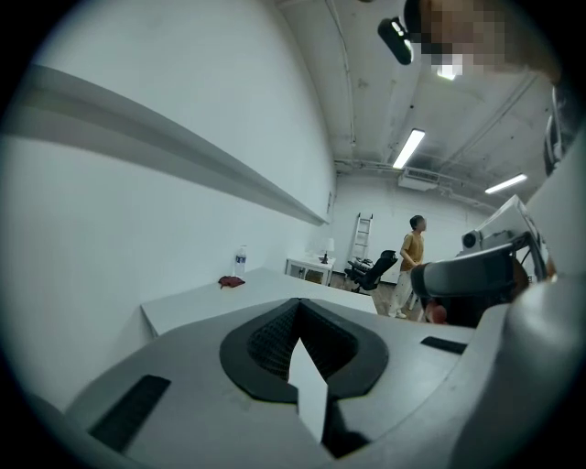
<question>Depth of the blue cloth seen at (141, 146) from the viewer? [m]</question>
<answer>not in view</answer>
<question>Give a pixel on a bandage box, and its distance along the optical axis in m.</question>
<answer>not in view</answer>
<question>Roughly how far is the spot at (273, 206) from the person seen at (414, 249) in the actual scene? [m]</question>
<answer>~1.95 m</answer>
<question>The office chair is how far from the camera? [m]</question>
<answer>~1.86 m</answer>
